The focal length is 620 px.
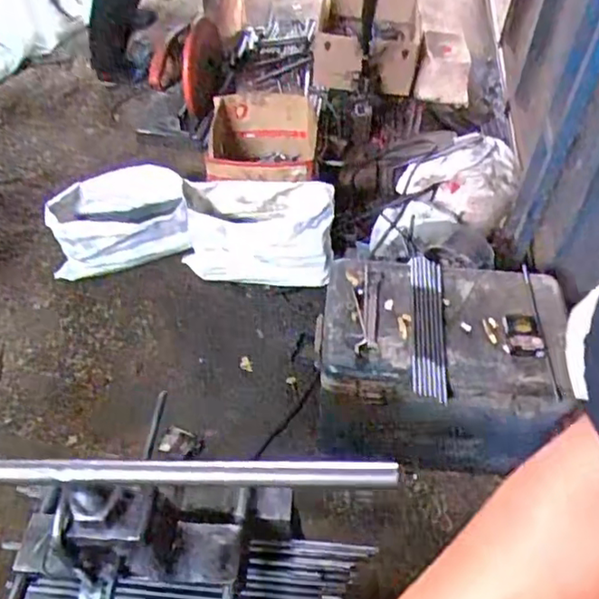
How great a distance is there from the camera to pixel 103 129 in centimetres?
249.6

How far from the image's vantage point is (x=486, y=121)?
2.511 meters

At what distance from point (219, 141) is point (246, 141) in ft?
0.299

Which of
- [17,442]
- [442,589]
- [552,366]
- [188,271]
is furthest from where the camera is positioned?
[188,271]

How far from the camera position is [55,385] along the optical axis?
1.597 metres

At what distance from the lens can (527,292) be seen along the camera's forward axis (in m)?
1.288

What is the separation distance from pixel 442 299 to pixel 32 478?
3.175 ft

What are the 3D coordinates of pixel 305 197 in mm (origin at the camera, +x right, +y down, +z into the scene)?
(16, -280, 1700)

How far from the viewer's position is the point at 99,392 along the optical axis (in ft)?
5.237

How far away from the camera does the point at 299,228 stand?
5.225 ft

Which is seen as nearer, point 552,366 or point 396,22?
point 552,366

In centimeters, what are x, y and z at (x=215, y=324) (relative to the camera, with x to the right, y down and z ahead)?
(-23.0, 6.8, 169.5)

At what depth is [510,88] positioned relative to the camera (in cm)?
255.7

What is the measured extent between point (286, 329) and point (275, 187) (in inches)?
15.17

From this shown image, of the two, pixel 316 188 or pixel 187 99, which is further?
pixel 187 99

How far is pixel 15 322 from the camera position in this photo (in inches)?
69.62

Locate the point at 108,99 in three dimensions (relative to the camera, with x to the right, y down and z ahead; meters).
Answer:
(-0.822, -0.861, 2.649)

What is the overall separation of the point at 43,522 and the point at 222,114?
1671 mm

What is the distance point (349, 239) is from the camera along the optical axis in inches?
71.76

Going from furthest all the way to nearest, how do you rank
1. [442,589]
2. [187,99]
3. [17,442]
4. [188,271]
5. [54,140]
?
[54,140], [187,99], [188,271], [17,442], [442,589]

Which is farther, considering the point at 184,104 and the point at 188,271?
the point at 184,104

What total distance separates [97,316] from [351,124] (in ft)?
3.296

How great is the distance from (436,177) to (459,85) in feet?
2.568
